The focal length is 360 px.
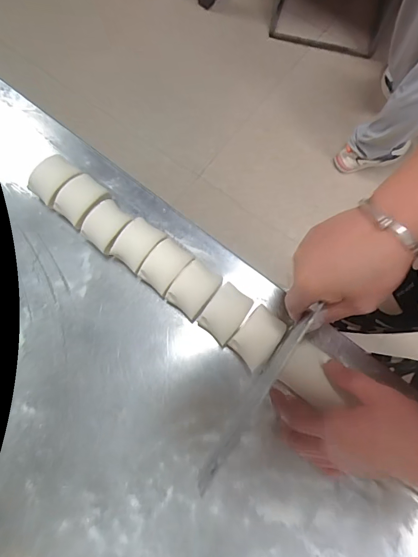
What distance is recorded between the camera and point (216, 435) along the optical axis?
0.370m

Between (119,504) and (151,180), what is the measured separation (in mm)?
1048

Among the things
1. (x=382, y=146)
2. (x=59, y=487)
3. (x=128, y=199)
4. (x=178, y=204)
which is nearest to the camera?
(x=59, y=487)

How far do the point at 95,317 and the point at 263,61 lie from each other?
4.491 ft

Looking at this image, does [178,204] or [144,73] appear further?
[144,73]

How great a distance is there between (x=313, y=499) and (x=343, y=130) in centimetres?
128.5

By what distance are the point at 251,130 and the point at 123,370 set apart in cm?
117.9

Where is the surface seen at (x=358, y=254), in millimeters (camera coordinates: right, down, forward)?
(112, -18, 269)

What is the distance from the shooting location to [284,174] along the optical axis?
50.78 inches

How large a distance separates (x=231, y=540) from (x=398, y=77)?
1221 mm

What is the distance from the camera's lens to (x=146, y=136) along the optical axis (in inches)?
51.81

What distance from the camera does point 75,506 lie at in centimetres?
35.5

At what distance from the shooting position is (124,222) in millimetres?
410

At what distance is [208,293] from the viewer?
0.394 m

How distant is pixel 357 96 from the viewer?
1.364 m

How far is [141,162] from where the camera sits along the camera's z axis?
1.253 meters

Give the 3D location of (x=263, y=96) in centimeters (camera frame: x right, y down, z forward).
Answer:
(20.6, -69.0, 136.7)

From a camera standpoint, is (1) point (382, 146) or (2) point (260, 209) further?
(2) point (260, 209)

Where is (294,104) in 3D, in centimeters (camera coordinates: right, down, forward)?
(32.4, -65.8, 136.4)

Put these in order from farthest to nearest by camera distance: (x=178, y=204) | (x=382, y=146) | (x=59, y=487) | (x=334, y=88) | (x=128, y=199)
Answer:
(x=334, y=88) > (x=178, y=204) > (x=382, y=146) > (x=128, y=199) > (x=59, y=487)

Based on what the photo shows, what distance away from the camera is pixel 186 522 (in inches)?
13.80

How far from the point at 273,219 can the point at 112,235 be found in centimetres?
90.6

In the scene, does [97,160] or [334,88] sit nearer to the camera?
[97,160]
